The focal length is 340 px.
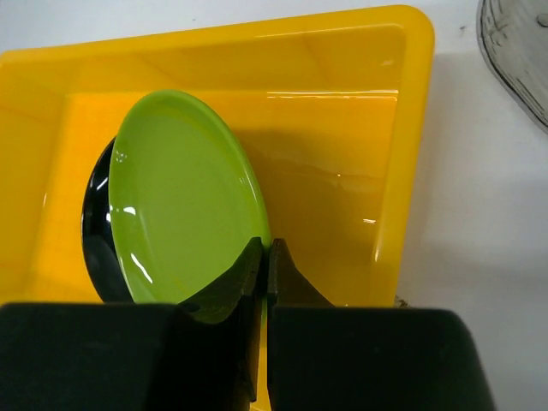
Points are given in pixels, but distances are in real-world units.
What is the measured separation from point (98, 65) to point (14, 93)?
112 mm

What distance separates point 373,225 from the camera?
0.657ft

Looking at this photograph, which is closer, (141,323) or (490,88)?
(141,323)

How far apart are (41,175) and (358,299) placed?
0.327 metres

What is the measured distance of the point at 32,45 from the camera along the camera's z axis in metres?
0.398

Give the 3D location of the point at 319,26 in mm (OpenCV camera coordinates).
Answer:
(19, -89, 168)

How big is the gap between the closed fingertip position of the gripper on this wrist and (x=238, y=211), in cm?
3.0

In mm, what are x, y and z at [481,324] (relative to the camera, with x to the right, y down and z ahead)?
(105, 63, 174)

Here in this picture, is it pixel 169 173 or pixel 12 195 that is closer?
pixel 169 173

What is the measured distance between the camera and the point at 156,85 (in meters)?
0.273

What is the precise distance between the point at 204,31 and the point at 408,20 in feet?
0.387

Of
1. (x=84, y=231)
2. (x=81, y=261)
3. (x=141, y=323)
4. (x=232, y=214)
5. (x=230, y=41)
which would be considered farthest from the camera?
(x=81, y=261)

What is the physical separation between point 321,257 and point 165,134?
0.394 ft

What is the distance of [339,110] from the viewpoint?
0.218m

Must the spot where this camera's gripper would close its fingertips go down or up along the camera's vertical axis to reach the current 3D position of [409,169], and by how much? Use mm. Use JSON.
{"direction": "up", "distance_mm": 34}

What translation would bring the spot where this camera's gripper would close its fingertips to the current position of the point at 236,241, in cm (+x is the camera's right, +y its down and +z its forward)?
(-1.7, 0.1, 2.4)

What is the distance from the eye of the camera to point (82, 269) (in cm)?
30.6

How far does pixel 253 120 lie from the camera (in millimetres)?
246

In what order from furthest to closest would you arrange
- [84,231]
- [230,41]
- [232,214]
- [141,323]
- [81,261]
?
[81,261], [84,231], [230,41], [232,214], [141,323]

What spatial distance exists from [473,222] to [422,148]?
1.98 inches

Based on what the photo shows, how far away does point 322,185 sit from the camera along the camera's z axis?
0.217 meters

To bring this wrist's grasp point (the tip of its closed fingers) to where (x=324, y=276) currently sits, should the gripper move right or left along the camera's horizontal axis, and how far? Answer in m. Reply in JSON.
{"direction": "right", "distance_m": 0.033}

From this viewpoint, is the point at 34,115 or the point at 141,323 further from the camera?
the point at 34,115

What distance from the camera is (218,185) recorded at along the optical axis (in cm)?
17.7

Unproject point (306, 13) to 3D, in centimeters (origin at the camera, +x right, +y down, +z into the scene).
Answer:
(1.8, -13.7, 24.1)

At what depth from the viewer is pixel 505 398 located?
166mm

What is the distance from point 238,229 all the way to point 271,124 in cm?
9.8
